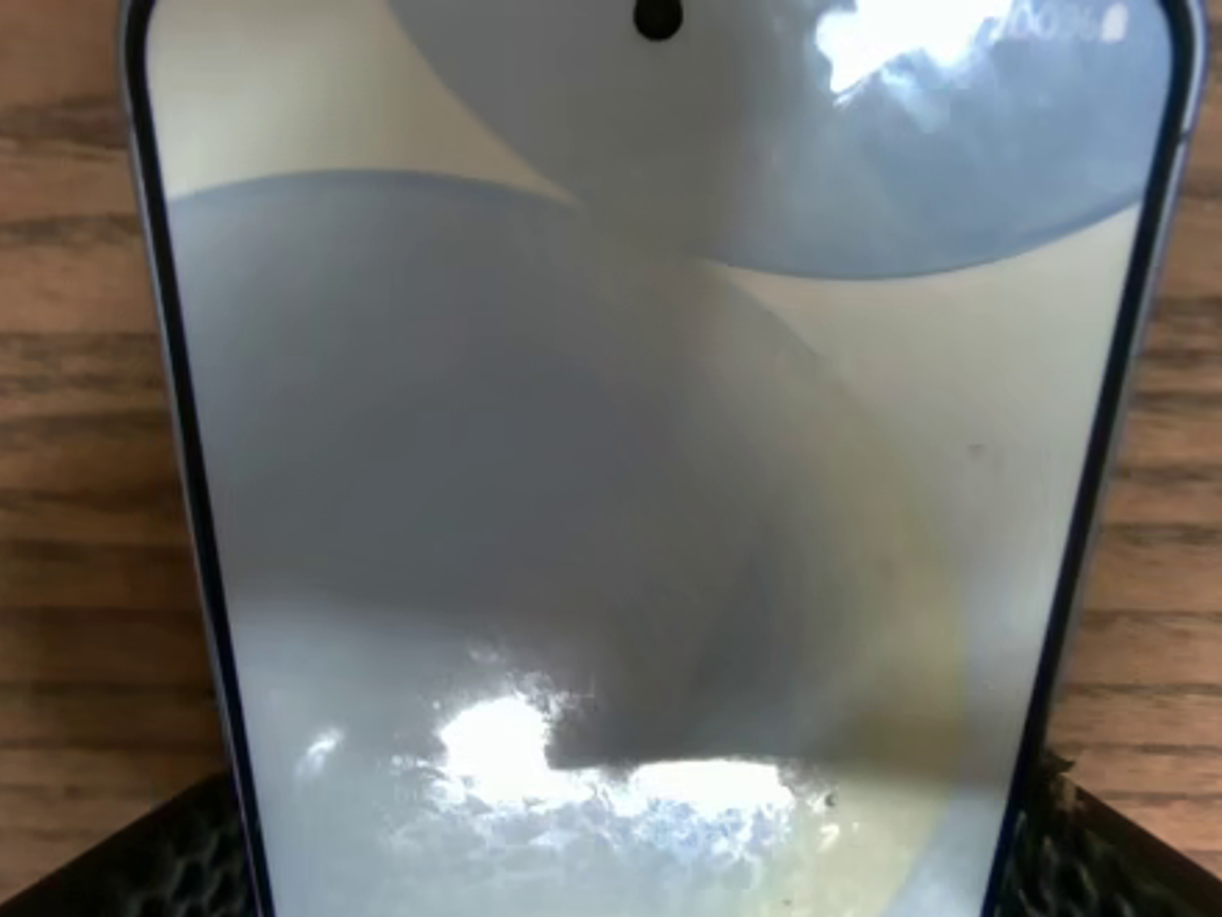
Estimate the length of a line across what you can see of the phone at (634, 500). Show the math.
Real size ≈ 7.3 cm
Opposite edges: (187, 500), (1095, 500)
Size in pixels = 1095 − 187 = 908 px
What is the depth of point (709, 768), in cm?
8.3
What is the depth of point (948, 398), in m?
0.069
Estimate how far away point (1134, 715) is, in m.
0.091
